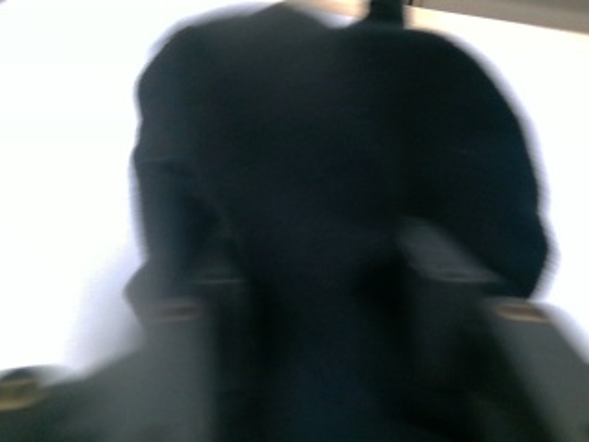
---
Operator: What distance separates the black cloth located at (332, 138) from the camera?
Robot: About 11.1 cm
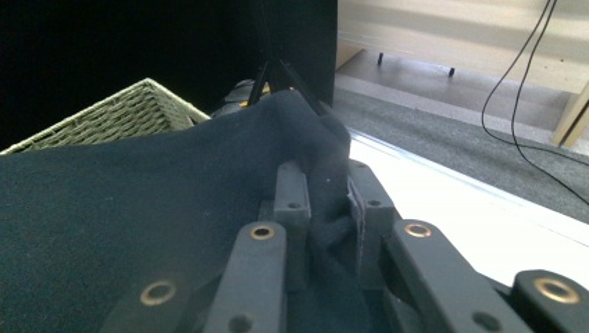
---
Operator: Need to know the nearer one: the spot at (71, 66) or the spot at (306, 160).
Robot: The spot at (306, 160)
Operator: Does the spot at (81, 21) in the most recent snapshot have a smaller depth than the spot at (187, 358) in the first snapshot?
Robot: No
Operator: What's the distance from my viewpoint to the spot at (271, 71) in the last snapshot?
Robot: About 148.5 cm
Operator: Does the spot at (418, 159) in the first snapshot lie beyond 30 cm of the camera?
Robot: No
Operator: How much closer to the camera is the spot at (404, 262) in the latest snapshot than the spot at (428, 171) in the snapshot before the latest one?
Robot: 6.3 cm
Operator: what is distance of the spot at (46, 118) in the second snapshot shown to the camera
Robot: About 104.2 cm
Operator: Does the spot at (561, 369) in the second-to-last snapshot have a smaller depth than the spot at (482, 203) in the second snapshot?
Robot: Yes
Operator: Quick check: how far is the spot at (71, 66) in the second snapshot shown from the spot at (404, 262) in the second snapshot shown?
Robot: About 131.3 cm
